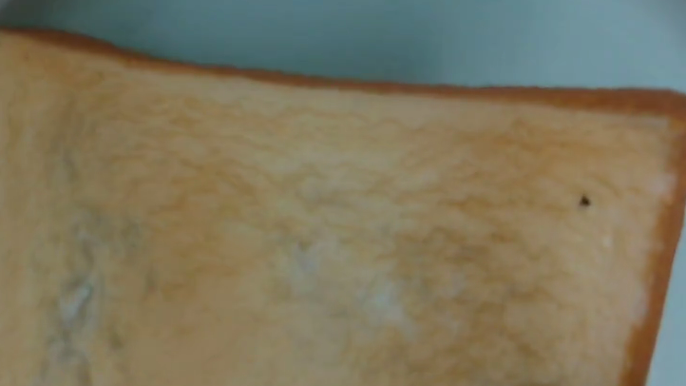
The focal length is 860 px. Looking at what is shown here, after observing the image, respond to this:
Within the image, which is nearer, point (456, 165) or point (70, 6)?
point (456, 165)

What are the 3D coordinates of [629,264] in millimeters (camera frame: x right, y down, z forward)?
(35, 9, 110)

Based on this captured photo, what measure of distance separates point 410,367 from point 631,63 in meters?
0.07

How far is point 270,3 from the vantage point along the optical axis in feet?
0.55

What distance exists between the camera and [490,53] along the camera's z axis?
0.529 feet

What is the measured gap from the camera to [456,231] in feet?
0.38

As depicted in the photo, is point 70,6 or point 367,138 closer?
point 367,138

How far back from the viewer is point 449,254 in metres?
0.12

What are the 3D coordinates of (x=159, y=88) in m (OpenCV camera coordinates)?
(-0.026, -0.015, 0.123)

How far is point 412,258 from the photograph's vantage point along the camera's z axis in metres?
0.12

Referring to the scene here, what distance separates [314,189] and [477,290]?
1.03 inches

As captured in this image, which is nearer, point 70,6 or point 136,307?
point 136,307

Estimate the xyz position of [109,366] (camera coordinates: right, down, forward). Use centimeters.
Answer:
(-3.4, 2.5, 12.2)

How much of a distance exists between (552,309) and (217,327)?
1.78 inches

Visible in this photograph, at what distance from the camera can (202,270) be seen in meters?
0.12

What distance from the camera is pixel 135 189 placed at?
0.400 feet

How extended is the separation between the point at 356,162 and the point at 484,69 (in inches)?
2.00

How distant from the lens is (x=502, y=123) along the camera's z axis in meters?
0.12

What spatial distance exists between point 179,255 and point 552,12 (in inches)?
3.21

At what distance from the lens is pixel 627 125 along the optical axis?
0.369 ft
